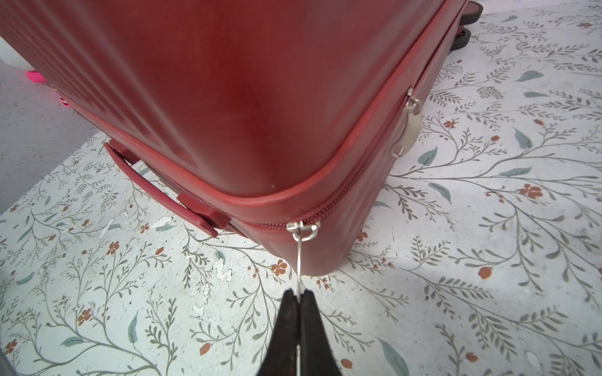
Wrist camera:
depth at the surface at (329, 347): 6.6 centimetres
the small silver slider @ (302, 228) depth: 9.8 centimetres
the surface at (123, 95) camera range: 6.7 centimetres
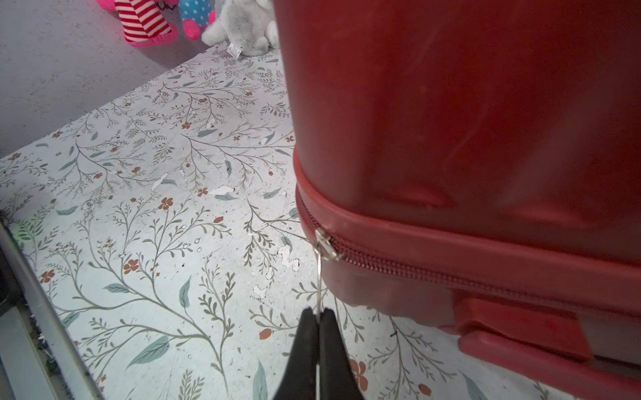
depth at the desk @ (138, 207): 29.7 centimetres
the surface at (163, 306) depth: 21.6 centimetres
the surface at (272, 152) camera range: 33.3 centimetres
